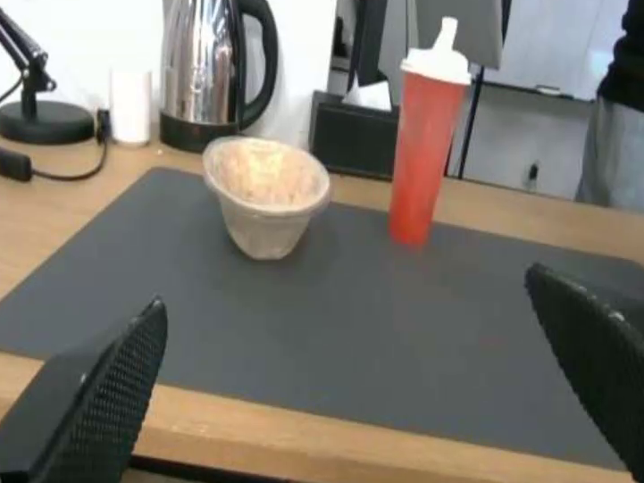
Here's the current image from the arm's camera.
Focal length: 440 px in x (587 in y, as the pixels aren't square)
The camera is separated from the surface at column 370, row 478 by 30.4 centimetres.
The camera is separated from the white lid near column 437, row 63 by 53.7 centimetres.
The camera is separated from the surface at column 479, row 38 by 184.8 centimetres.
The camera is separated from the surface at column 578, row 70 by 284.7 centimetres.
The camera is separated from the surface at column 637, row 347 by 8.7 centimetres.
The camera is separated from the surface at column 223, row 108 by 79.7 centimetres.
